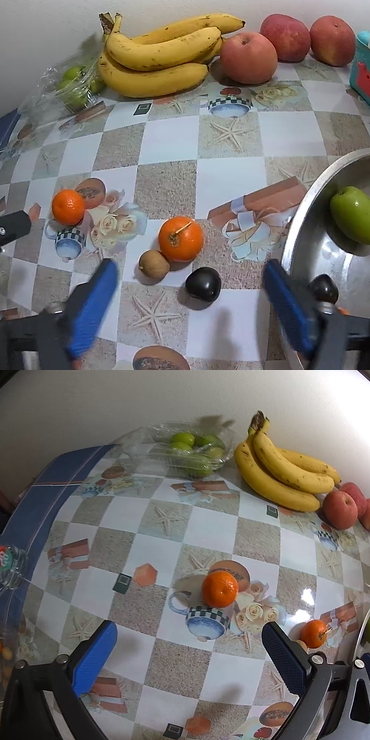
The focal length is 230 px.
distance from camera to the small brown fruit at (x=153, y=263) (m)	0.173
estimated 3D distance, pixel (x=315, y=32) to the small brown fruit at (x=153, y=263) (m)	0.358
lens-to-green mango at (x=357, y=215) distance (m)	0.137
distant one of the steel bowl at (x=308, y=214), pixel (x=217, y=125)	pixel (x=217, y=125)
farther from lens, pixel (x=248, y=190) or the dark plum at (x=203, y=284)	pixel (x=248, y=190)
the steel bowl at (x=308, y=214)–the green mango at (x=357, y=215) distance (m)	0.042
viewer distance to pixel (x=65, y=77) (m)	0.376
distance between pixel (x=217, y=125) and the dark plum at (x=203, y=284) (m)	0.167
